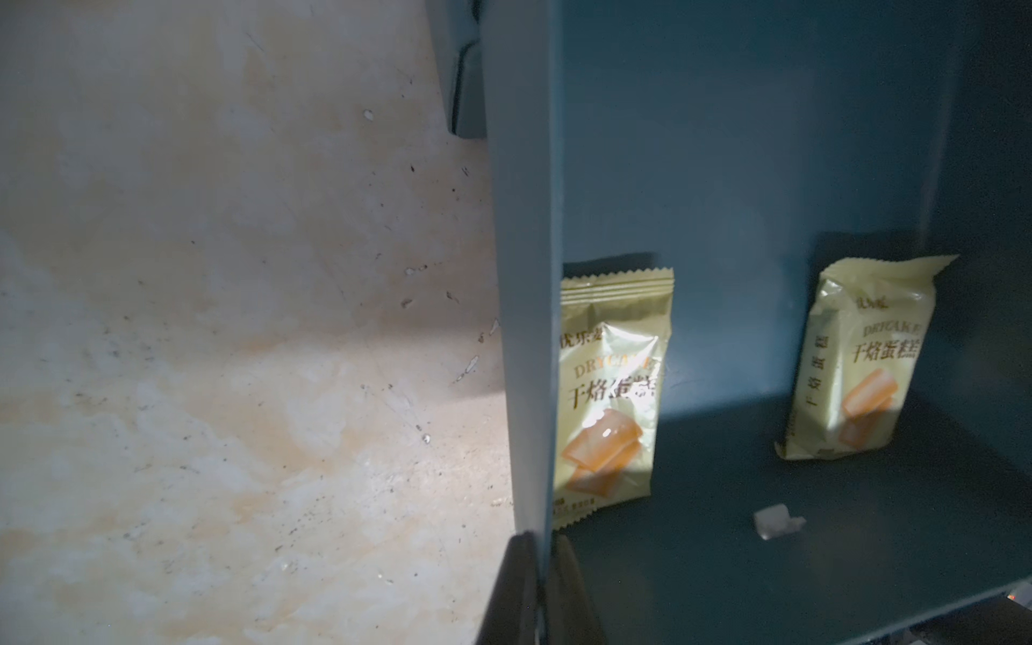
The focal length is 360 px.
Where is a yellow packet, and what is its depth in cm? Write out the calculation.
Location: (614, 337)
Opposite edges: (609, 504), (617, 273)
Span in the image = sqrt((617 - 609)^2 + (504 - 273)^2) = 231 px
Physical span ≈ 7.1 cm
Depth = focal length * physical span / span in the image = 360 * 7.1 / 231 = 11.1 cm
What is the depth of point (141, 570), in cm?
16.2
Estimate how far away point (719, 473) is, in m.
0.141
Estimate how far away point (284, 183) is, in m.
0.155
